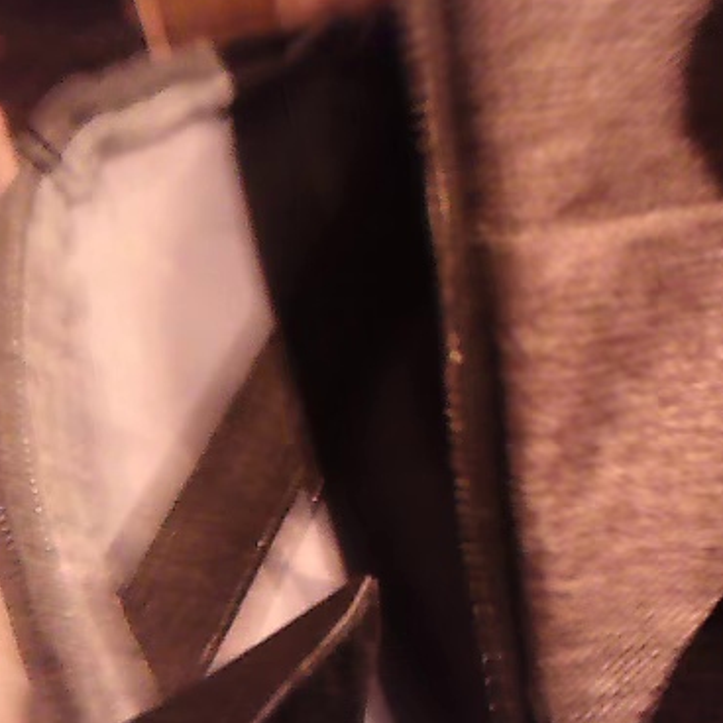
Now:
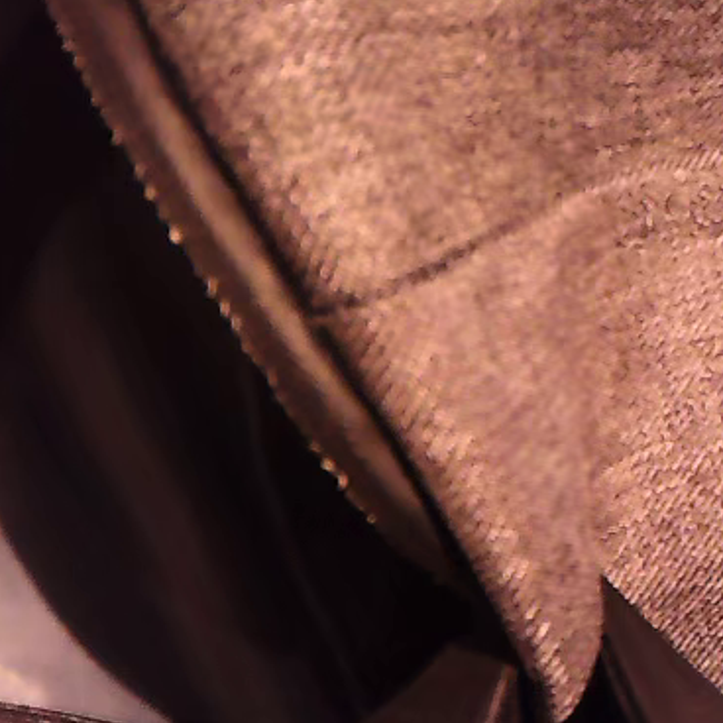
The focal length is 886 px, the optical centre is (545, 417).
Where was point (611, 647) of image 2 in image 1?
on the gripper
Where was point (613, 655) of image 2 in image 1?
on the gripper
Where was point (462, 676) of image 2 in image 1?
on the gripper
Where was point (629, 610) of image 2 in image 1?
on the gripper
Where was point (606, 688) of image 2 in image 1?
on the gripper
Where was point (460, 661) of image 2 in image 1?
on the gripper
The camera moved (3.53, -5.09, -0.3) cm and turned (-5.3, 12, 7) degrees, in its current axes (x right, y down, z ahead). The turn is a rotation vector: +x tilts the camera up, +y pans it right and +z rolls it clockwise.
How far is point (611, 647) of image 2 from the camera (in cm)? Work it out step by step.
In image 1: it moves with the camera, so can't triangulate
Depth by eye ≈ 10.5 cm
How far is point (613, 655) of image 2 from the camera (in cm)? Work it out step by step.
In image 1: it moves with the camera, so can't triangulate
Depth by eye ≈ 10.3 cm
